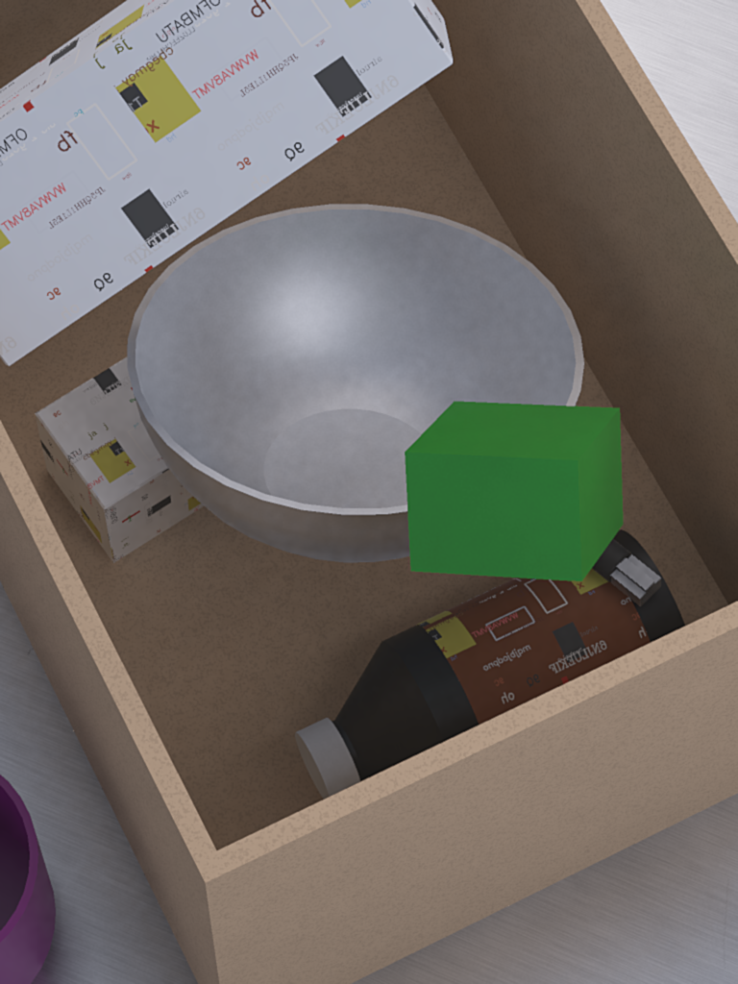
viewer distance to the bowl near 336,365 (meters): 1.22
measured depth of the block near 514,490 (meters): 1.02
the bowl near 336,365 to the block near 514,490 straight line (meters): 0.21
distance camera to pixel 50,701 (meters): 1.23
